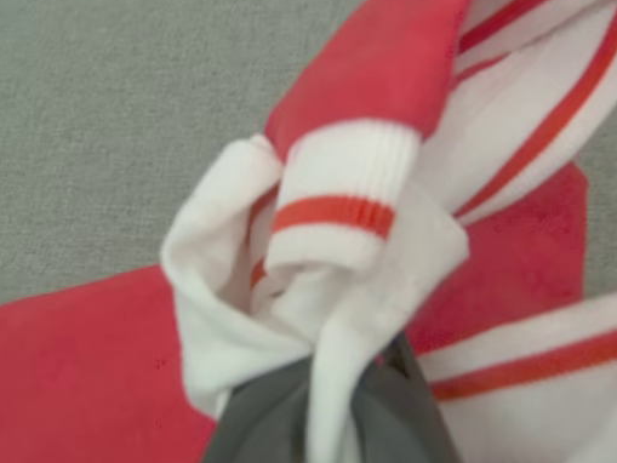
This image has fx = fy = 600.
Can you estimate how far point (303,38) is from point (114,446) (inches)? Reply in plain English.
distance from point (114,446) to point (303,38) is roughly 7.2in

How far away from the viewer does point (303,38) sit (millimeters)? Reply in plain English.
From the lens, point (303,38) is about 260mm away.

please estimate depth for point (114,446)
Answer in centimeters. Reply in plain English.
In this image, the depth of point (114,446) is roughly 22.1cm.

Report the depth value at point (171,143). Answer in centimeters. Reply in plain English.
Point (171,143) appears at a camera distance of 26.3cm.

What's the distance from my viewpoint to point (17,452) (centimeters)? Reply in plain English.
From the viewpoint of this photo, point (17,452) is 23.1cm away.

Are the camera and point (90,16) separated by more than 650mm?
no

